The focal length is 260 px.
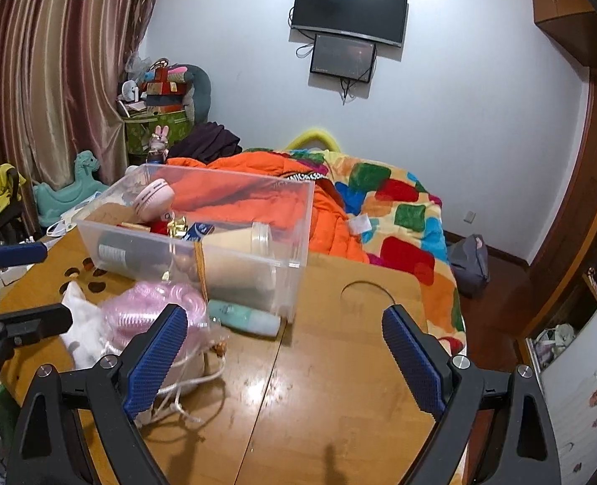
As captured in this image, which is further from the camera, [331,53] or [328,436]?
[331,53]

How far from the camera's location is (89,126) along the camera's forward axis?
126.3 centimetres

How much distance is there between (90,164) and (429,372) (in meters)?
2.083

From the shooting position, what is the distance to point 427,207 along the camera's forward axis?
0.726 m

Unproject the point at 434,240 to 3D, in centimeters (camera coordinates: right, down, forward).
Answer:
(39.4, -0.4, 67.4)

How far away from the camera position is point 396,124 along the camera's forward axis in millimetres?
1548

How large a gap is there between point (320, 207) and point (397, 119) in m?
1.433

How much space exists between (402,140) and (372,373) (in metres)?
1.744

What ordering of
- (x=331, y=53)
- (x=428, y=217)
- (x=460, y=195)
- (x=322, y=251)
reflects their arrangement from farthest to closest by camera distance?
(x=460, y=195), (x=331, y=53), (x=428, y=217), (x=322, y=251)

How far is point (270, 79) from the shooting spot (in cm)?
156.3

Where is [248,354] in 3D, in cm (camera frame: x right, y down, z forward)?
(-4.3, 10.0, 21.2)

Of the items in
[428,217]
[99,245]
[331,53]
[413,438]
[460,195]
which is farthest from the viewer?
[460,195]

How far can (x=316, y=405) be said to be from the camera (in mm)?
183

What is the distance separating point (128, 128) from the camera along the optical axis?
1476 mm

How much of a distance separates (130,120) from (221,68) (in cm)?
78.1

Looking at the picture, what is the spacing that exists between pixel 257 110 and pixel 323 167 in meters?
1.029

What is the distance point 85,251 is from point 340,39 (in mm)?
1738

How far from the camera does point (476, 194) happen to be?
1636 millimetres

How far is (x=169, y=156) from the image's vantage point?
1021 millimetres

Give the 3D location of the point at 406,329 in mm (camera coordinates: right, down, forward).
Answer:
(42, 34, 90)

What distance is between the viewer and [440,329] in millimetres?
451

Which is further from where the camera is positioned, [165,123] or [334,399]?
[165,123]

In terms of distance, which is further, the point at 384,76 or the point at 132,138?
the point at 132,138
